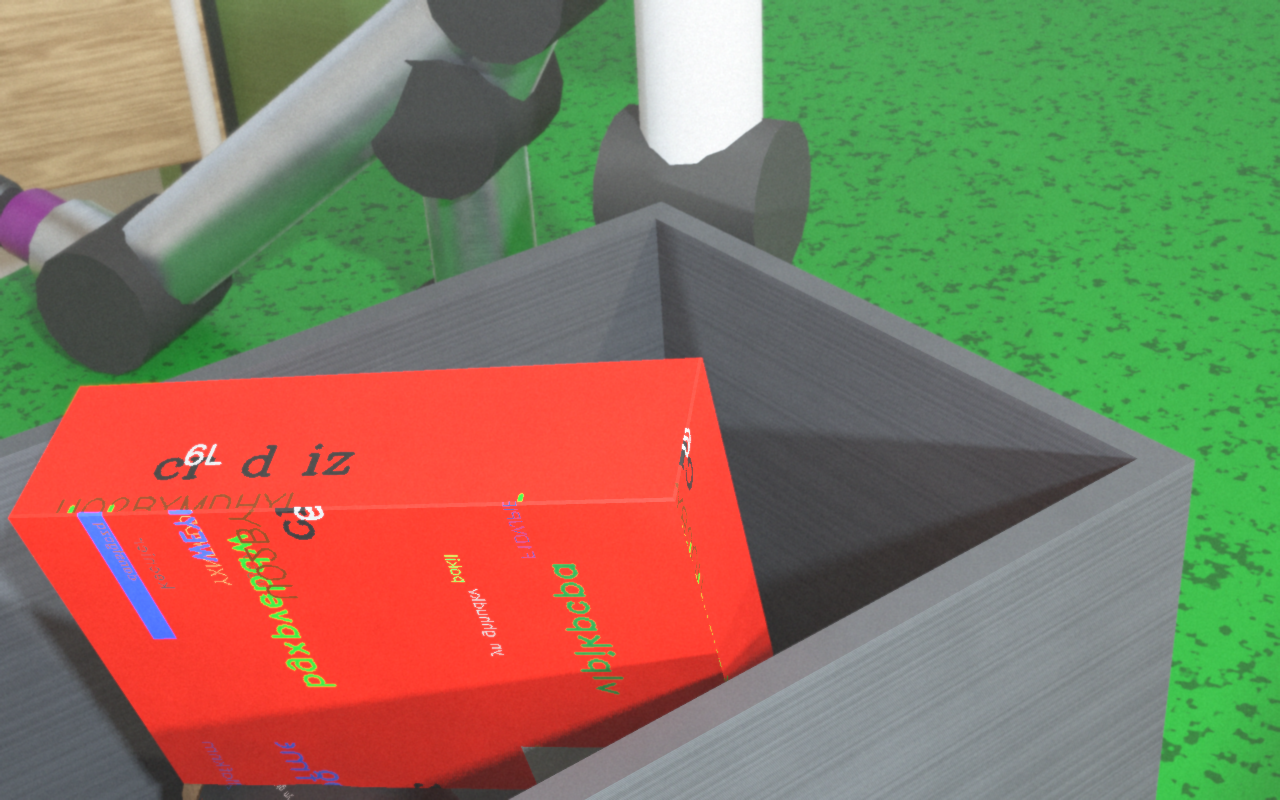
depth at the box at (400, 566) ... 51.7 centimetres
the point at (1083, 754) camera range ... 61.3 centimetres
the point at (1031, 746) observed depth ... 59.0 centimetres
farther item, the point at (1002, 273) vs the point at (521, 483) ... the point at (1002, 273)
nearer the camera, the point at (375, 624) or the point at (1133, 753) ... the point at (375, 624)
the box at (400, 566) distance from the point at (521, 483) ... 5.1 centimetres
